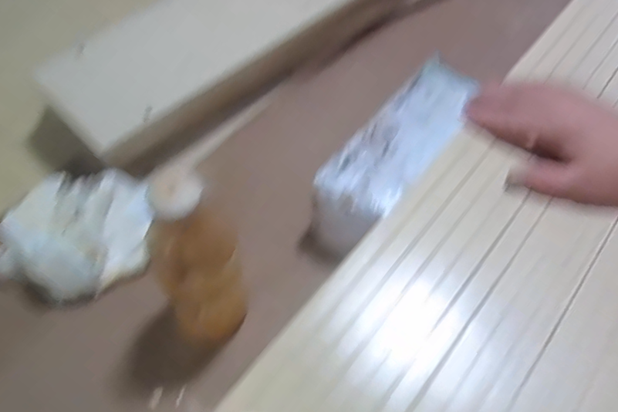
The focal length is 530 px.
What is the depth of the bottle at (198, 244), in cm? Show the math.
Endpoints: (158, 170), (230, 338)
Physical span: about 15.0 cm
Span in the image = sqrt((230 - 158)^2 + (338 - 170)^2) = 183 px
Distance from the camera = focal length * physical span / span in the image = 530 * 15.0 / 183 = 43.4 cm
